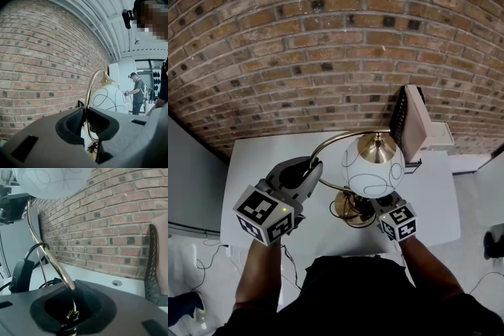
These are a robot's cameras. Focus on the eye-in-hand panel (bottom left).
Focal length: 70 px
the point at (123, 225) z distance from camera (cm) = 34.8
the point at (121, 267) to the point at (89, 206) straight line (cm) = 44.5
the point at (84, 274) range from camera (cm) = 51.6
